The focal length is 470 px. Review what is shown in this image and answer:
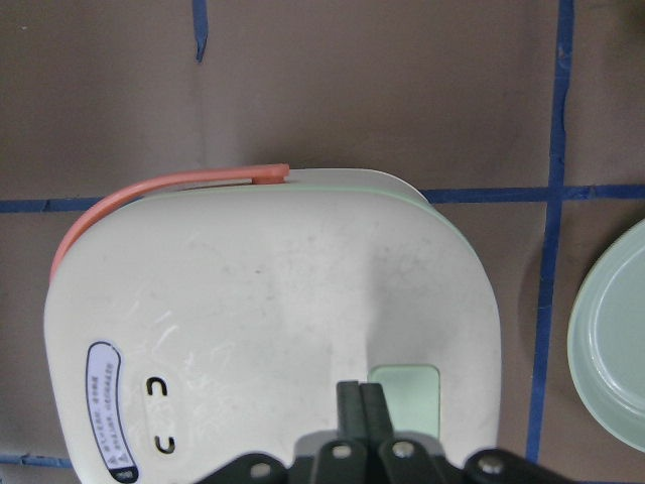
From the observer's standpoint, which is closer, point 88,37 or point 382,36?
point 382,36

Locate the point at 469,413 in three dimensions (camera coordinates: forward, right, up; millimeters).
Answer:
(172, 53, -63)

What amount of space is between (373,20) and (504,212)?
159 millimetres

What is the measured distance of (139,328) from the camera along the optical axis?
0.569 feet

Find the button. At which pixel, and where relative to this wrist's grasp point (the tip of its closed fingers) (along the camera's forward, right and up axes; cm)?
(408, 392), offset (0.9, 1.8, 0.4)

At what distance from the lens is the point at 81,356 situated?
179mm

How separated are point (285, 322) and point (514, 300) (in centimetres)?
23.5

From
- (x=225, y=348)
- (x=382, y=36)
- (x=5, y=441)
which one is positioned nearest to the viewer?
(x=225, y=348)

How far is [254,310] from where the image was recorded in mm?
167

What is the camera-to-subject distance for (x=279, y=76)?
32.5cm

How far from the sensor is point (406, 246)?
16.2cm

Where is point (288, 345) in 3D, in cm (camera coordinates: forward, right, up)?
(16.9, -1.3, -3.7)

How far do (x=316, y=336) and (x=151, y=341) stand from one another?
0.204 ft

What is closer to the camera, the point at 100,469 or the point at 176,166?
the point at 100,469

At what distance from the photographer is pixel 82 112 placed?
1.135 feet

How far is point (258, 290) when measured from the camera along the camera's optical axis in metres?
0.17

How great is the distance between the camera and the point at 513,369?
1.169 feet

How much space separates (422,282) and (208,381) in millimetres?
87
